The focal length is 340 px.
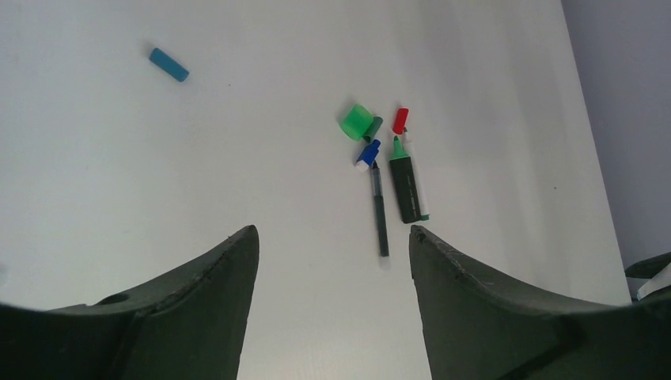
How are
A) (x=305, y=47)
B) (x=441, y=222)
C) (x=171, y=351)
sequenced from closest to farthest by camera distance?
(x=171, y=351) < (x=305, y=47) < (x=441, y=222)

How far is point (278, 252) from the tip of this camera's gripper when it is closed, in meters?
0.174

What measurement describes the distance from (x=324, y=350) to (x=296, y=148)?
194 mm

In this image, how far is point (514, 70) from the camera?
0.534 meters

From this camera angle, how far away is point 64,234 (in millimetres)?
238

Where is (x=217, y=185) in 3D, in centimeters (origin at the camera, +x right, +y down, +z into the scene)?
(-10.3, -0.5, 29.4)

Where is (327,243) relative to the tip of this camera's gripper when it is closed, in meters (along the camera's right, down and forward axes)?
(-0.008, 0.034, 0.187)

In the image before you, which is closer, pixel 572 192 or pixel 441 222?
pixel 441 222

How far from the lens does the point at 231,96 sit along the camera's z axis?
31.0 centimetres

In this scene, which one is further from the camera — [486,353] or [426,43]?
[426,43]

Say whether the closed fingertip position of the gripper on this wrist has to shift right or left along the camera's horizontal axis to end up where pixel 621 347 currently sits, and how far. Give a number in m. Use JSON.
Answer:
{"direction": "right", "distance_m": 0.037}

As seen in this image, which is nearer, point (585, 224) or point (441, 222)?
point (441, 222)

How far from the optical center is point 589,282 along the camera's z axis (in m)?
0.555

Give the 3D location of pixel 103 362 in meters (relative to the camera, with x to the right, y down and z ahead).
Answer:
(-0.038, 0.028, 0.055)

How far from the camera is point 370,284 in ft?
1.158

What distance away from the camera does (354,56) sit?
15.16 inches

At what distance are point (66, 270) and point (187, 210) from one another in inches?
3.50

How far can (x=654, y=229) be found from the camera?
61.1cm

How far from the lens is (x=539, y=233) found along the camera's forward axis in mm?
505

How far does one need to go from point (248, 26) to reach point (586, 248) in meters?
0.612

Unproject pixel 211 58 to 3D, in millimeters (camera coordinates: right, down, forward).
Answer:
(-114, -120, 306)

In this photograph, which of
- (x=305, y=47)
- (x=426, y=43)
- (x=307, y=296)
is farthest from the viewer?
(x=426, y=43)

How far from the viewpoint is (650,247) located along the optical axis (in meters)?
0.619

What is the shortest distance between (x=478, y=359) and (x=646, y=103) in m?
0.756

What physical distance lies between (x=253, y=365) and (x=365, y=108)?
27.9 cm

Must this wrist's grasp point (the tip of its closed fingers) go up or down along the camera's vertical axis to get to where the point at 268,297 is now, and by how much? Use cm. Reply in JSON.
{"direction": "down", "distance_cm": 7.6}

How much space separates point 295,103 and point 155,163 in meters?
0.141
